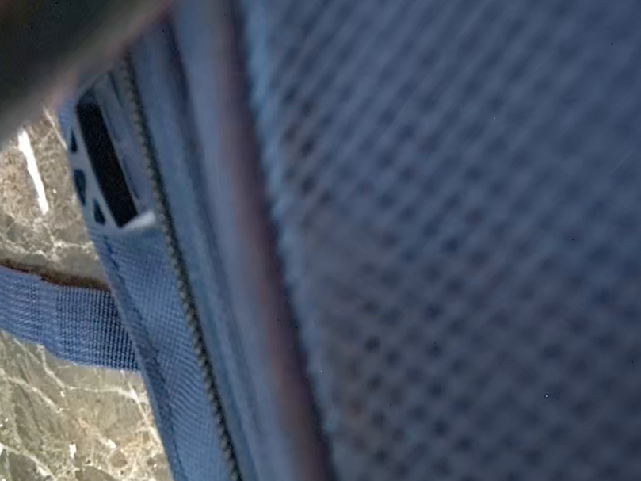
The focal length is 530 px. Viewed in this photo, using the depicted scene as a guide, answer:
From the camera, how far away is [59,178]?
0.185 meters

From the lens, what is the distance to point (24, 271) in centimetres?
18.9

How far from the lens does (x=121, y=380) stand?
17.0 centimetres

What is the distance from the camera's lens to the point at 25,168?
0.635ft

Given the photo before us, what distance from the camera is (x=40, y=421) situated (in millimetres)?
190
